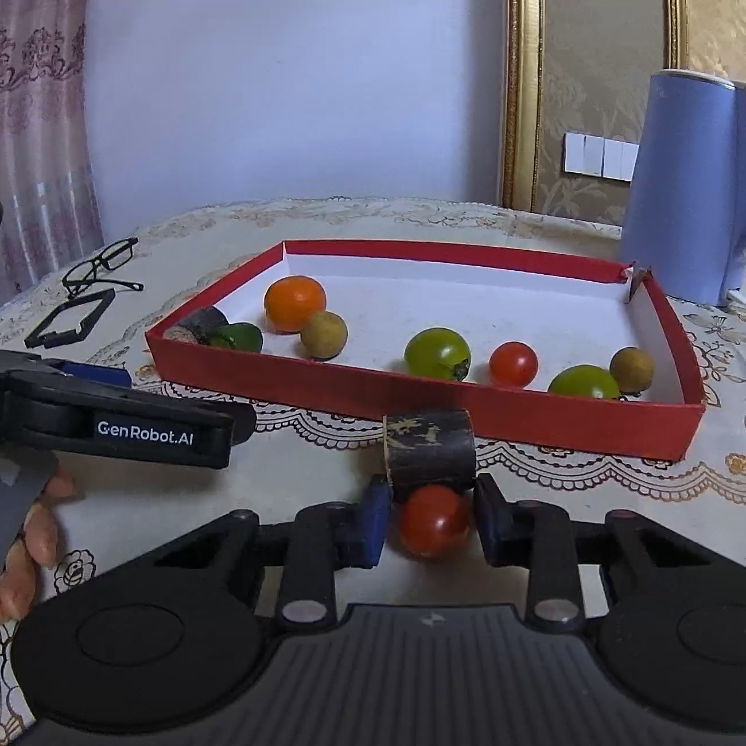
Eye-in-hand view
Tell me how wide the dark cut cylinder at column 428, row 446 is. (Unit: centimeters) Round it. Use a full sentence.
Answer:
The real width of the dark cut cylinder at column 428, row 446 is roughly 3 centimeters.
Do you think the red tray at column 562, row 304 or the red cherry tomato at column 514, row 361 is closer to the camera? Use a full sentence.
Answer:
Comparing the red tray at column 562, row 304 and the red cherry tomato at column 514, row 361, the smaller distance from the camera belongs to the red cherry tomato.
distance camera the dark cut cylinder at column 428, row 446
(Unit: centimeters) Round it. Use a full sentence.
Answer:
From where the picture was taken, the dark cut cylinder at column 428, row 446 is about 14 centimeters away.
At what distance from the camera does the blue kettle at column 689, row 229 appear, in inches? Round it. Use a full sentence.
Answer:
From where the picture was taken, the blue kettle at column 689, row 229 is about 13 inches away.
